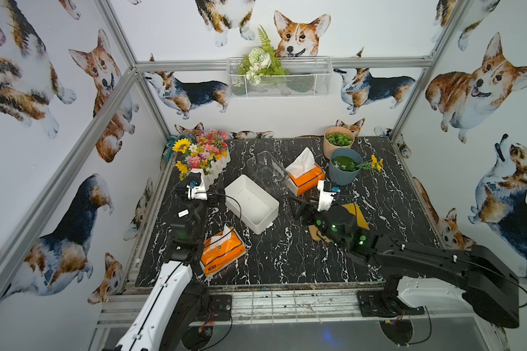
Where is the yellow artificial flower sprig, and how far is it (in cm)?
(375, 164), 93.4 cm
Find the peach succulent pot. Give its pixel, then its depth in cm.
(334, 138), 106.8 cm
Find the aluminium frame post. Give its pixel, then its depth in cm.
(407, 116), 113.9 cm
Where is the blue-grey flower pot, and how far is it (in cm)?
(345, 164), 103.7 cm
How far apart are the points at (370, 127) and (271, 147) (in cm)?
53.5
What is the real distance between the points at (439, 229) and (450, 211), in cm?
10.7
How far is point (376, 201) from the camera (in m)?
1.00
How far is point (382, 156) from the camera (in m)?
1.17
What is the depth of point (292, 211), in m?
0.71
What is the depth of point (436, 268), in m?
0.48
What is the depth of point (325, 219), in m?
0.67
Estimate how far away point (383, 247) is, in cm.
56.4
